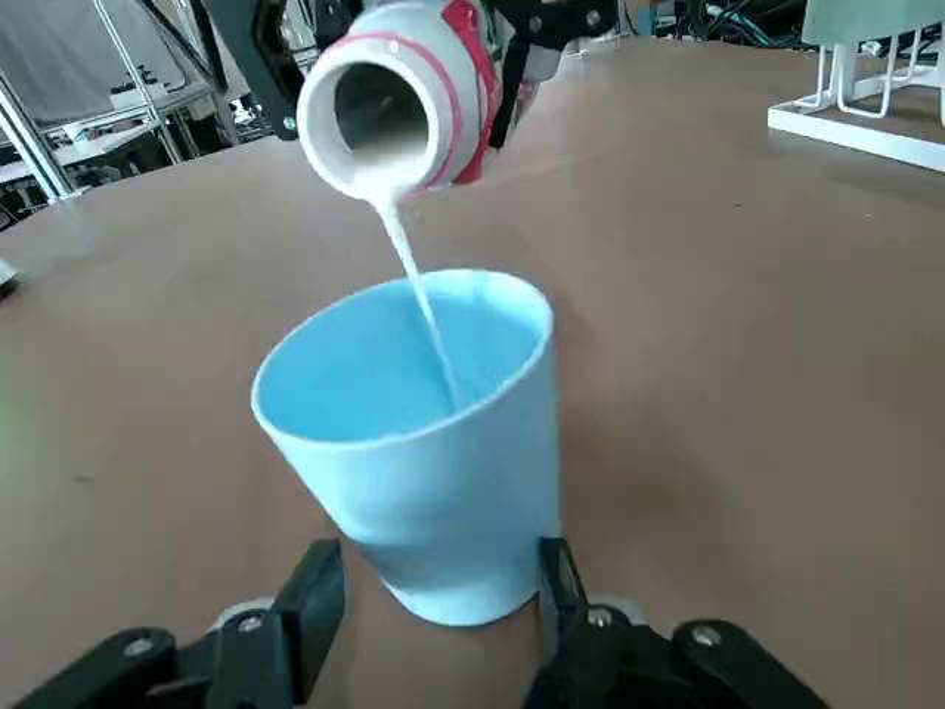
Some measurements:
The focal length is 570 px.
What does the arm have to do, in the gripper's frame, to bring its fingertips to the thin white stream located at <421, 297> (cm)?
0.7 left; 7.0 up; 1.7 forward
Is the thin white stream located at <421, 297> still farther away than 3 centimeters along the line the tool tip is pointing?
No.
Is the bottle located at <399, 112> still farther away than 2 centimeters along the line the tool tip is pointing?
No.
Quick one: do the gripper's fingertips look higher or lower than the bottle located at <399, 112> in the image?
Lower.
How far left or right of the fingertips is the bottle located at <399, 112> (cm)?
1.1 left
